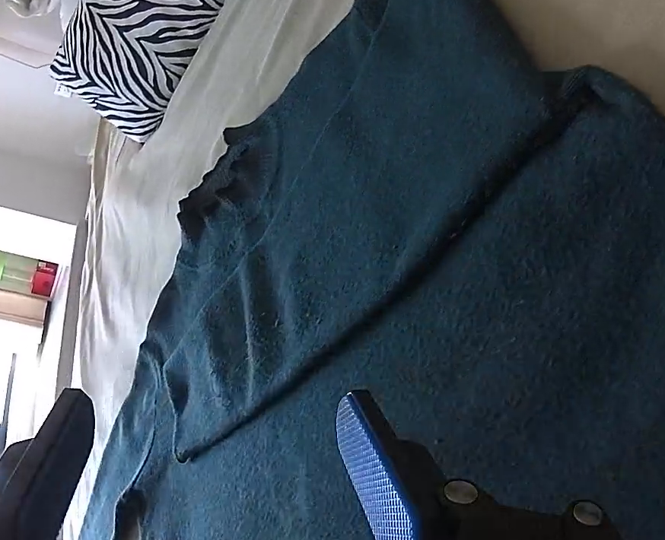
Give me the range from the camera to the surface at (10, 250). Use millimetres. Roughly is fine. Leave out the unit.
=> 2179
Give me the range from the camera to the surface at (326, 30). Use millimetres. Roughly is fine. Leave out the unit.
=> 359
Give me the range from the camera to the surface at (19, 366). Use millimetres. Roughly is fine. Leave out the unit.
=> 2409
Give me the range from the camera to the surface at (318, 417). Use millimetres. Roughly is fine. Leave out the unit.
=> 260
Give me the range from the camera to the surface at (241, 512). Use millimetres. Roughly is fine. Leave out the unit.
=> 290
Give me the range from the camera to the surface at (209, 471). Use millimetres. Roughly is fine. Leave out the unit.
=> 344
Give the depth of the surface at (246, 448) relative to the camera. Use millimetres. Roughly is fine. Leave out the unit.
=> 311
